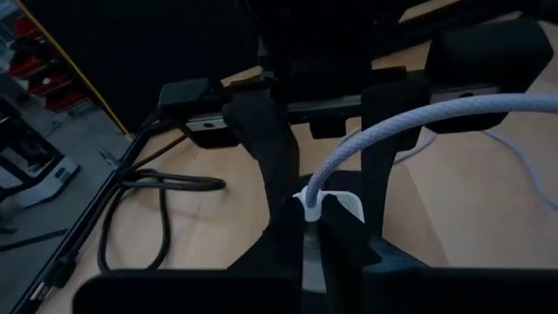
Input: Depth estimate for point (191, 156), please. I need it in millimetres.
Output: Around 484 millimetres.
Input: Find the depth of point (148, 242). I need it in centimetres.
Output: Maybe 36.4 centimetres.
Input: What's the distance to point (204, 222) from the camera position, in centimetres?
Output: 35.1 centimetres or so.
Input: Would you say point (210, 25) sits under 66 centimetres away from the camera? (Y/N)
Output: N
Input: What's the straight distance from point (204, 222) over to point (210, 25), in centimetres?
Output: 82.7 centimetres or so.
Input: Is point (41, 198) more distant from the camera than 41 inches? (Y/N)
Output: Y
